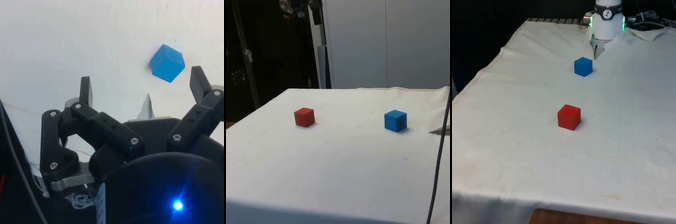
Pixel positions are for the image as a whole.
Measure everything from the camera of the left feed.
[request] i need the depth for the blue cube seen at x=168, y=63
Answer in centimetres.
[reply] 57.1
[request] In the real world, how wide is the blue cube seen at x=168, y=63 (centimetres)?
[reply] 6.9
